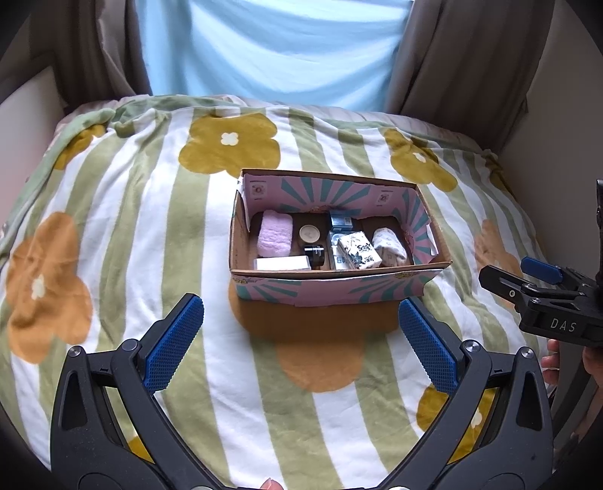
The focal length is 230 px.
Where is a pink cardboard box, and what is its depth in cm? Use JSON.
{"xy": [375, 203], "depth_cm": 42.1}
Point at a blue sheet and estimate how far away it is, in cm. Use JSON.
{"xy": [290, 51], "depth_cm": 73.4}
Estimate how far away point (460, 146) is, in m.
0.779
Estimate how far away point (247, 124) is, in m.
0.559
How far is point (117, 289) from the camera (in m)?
0.287
